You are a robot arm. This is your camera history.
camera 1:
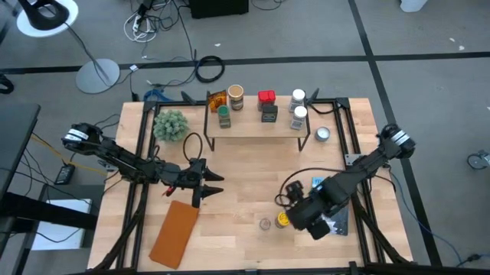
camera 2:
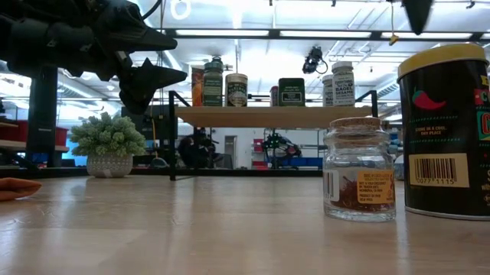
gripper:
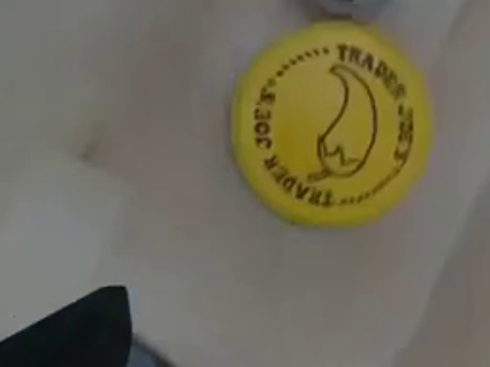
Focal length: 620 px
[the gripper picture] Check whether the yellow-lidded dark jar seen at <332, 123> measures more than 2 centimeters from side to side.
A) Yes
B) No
A
